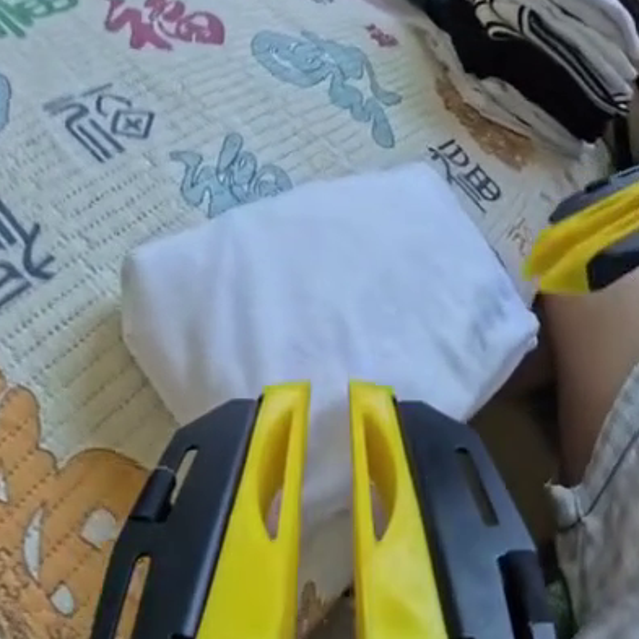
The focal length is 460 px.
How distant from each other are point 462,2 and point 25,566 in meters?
0.755

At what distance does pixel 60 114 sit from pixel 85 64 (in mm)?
66

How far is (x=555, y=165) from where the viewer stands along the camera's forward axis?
2.033 feet

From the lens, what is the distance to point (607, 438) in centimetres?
35.6

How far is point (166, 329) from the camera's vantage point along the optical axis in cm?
21.1

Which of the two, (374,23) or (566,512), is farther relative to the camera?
(374,23)

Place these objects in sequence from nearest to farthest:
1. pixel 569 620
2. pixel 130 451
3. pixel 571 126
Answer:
pixel 130 451 < pixel 569 620 < pixel 571 126

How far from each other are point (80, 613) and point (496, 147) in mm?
619

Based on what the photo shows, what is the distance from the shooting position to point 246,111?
0.359 meters

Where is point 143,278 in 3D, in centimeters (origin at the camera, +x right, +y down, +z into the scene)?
(-8.6, -2.1, 21.4)

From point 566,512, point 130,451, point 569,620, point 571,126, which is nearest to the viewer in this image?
point 130,451

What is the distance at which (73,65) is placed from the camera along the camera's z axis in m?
0.306

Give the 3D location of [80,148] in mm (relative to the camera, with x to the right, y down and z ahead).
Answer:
(-161, -119, 276)

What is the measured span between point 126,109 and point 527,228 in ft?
1.388

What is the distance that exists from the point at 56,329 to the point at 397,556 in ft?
0.728

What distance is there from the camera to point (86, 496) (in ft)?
0.638

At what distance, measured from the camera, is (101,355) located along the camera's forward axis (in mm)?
229

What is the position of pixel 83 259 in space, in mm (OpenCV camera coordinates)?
(-137, -38, 247)

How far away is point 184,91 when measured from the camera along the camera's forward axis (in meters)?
0.339

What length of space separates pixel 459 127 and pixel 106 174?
1.343ft

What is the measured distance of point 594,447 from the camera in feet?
1.202

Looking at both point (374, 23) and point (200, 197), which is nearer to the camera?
point (200, 197)
